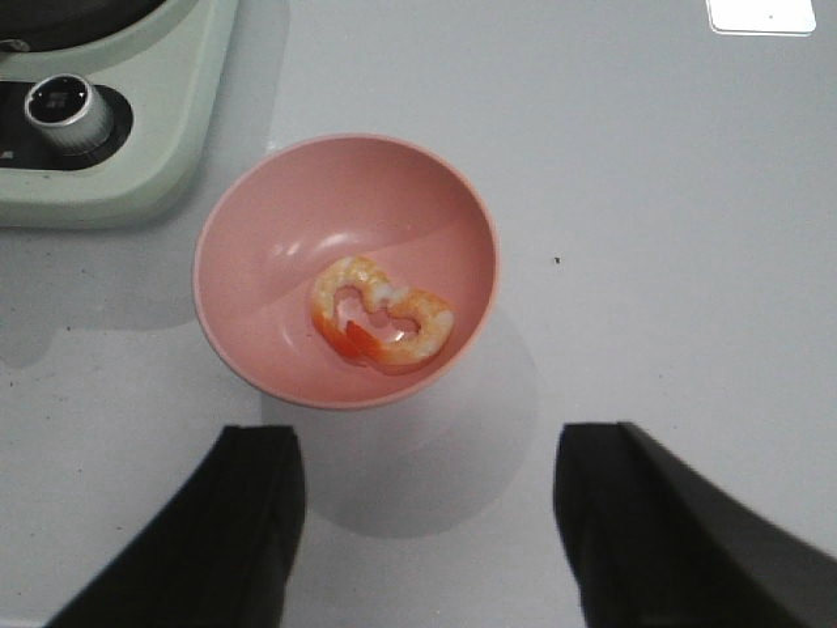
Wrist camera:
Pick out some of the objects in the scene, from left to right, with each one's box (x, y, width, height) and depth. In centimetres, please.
green portable stove: [0, 0, 238, 228]; 30.7 cm
pink bowl: [194, 135, 304, 273]; 32.5 cm
orange shrimp: [311, 256, 143, 112]; 31.3 cm

